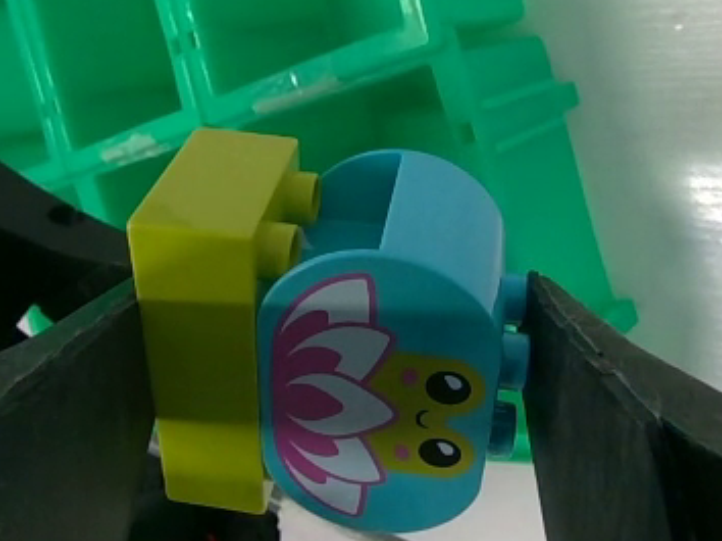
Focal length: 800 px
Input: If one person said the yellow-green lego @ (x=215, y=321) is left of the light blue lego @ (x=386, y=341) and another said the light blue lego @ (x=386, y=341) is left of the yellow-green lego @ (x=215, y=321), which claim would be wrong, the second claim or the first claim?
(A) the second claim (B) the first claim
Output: A
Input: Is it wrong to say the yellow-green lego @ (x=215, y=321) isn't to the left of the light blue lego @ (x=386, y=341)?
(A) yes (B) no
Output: A
